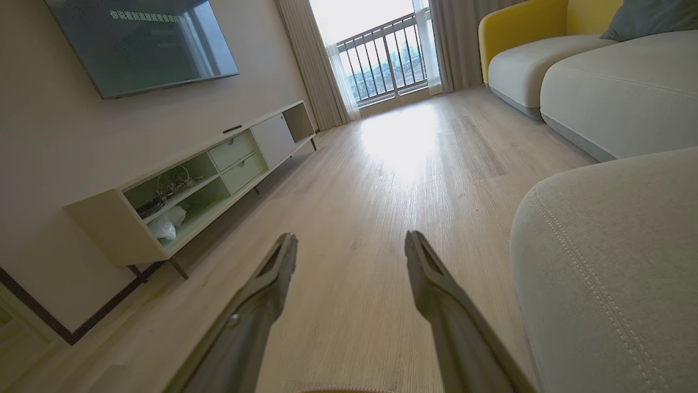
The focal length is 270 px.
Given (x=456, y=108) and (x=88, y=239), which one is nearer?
(x=88, y=239)

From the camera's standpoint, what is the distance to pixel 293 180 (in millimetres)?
2086

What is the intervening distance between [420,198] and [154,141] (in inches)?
58.88

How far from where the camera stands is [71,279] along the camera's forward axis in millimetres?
1116

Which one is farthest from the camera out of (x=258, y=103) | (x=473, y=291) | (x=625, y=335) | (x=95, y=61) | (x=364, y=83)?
(x=364, y=83)

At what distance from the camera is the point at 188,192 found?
133.4cm

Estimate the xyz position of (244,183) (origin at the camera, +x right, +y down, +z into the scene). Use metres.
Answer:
(-0.650, -0.081, 1.688)

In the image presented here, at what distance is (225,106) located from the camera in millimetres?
2085

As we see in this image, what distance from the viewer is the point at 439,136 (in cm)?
188.4

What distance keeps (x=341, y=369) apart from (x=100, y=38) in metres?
1.779

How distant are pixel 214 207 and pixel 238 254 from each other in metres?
0.353

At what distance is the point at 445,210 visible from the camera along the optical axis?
1069 mm

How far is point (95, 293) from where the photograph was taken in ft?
3.902

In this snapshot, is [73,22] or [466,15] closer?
[73,22]

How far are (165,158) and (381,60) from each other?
2712 mm

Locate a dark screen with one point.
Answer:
(142,43)

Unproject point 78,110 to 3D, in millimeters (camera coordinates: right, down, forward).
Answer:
(-1254, -402, 1203)

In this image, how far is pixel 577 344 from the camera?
0.264 metres
